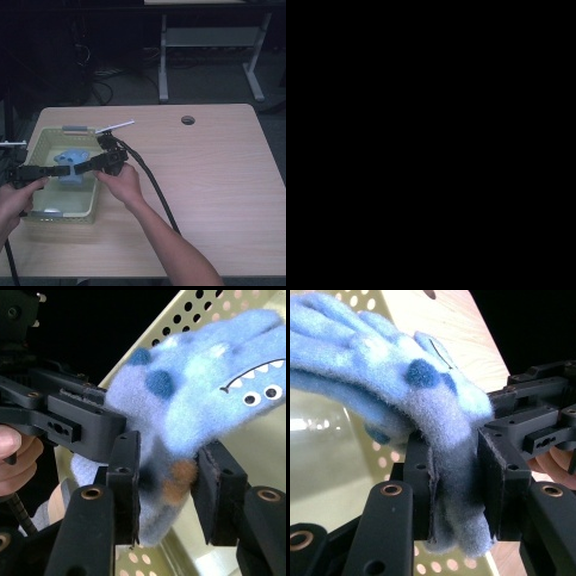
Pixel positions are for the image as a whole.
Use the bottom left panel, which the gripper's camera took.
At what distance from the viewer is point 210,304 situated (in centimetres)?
25.9

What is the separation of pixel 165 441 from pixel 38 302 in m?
0.145

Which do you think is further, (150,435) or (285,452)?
(285,452)

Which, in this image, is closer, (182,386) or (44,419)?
(182,386)

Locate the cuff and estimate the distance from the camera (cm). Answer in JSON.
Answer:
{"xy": [161, 487], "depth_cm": 9.2}

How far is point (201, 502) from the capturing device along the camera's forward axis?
8.3 cm

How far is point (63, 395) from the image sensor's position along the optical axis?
12.6 centimetres

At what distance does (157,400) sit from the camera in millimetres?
98

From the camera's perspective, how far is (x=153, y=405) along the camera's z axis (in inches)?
3.89

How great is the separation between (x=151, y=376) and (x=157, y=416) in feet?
0.055

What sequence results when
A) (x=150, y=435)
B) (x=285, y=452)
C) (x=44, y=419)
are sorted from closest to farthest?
(x=150, y=435) < (x=44, y=419) < (x=285, y=452)

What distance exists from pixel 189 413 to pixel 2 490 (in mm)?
162

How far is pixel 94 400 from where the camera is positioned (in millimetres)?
143

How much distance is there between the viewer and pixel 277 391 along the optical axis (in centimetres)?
8.0

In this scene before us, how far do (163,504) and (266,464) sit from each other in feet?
0.458

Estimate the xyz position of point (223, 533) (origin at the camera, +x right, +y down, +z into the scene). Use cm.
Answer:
(2.3, 2.9, 7.5)

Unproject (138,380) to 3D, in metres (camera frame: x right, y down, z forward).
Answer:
(-0.002, -0.022, 0.106)

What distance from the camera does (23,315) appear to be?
0.168 m
